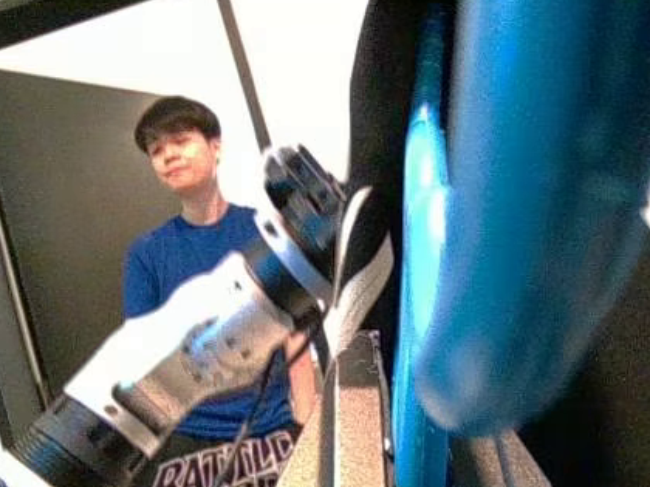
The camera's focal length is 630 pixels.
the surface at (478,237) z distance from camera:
5 centimetres
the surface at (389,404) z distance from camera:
8 centimetres
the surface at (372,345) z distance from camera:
9 centimetres
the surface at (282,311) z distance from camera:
33 centimetres
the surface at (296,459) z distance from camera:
7 centimetres
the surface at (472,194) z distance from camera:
5 centimetres
